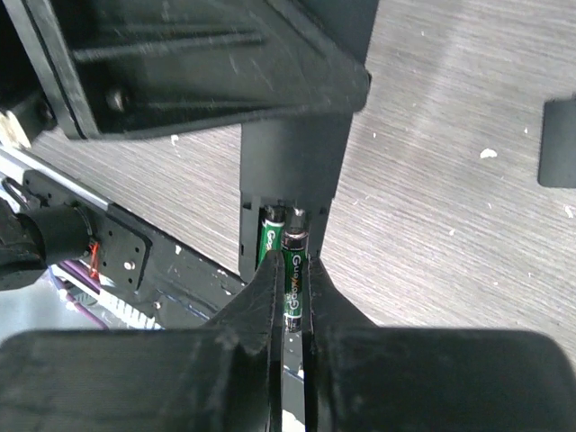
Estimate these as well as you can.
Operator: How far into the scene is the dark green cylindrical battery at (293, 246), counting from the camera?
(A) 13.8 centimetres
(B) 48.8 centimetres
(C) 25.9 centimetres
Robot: A
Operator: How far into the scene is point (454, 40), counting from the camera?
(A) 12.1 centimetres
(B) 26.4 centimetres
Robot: B
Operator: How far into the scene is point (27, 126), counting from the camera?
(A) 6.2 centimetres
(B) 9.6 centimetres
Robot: B
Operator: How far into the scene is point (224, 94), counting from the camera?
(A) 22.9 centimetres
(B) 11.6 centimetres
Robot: B
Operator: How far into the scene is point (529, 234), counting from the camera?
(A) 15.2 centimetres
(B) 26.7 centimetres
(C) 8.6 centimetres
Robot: B
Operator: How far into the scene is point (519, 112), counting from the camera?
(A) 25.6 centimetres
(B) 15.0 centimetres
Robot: A
